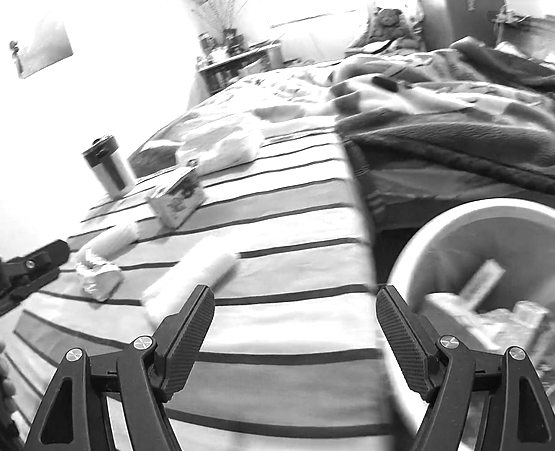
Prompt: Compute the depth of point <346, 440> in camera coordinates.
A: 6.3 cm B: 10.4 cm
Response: B: 10.4 cm

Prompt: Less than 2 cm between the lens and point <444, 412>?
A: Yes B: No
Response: B: No

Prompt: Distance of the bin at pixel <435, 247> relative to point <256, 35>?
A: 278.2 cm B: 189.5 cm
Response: A: 278.2 cm

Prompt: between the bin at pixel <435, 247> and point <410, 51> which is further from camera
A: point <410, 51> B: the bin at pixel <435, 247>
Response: A: point <410, 51>

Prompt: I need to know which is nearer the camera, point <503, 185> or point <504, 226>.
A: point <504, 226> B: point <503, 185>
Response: A: point <504, 226>

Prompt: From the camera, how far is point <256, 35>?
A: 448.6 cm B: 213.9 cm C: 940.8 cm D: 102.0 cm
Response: B: 213.9 cm

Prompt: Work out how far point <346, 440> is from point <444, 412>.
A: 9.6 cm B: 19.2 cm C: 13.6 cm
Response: A: 9.6 cm

